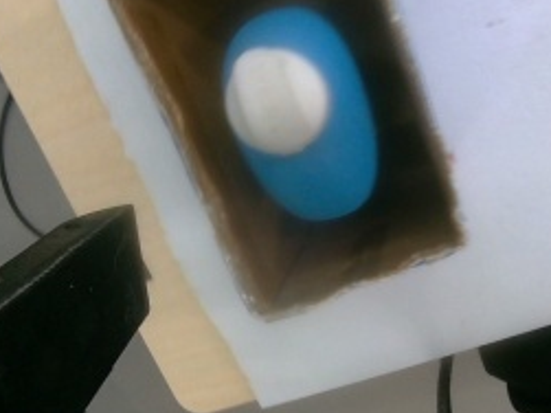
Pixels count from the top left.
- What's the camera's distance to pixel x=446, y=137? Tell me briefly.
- The camera is separated from pixel x=446, y=137 by 32.2 cm.
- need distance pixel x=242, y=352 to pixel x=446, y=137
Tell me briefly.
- From pixel x=242, y=352 to pixel x=446, y=137 it is 24.0 cm.
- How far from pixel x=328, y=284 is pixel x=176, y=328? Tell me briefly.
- As the crow flies, pixel x=176, y=328 to pixel x=328, y=284 is 26.3 cm.
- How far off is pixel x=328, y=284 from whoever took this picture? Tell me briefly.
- Pixel x=328, y=284 sits 21.0 cm from the camera.
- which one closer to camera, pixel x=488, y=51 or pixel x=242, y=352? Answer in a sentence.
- Weighing pixel x=488, y=51 against pixel x=242, y=352 for camera distance, the nearer is pixel x=488, y=51.
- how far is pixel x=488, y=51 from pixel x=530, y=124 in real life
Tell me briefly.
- From pixel x=530, y=124 to pixel x=488, y=51 it is 5.7 cm.
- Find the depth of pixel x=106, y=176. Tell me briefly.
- The image puts pixel x=106, y=176 at a depth of 41.9 cm.
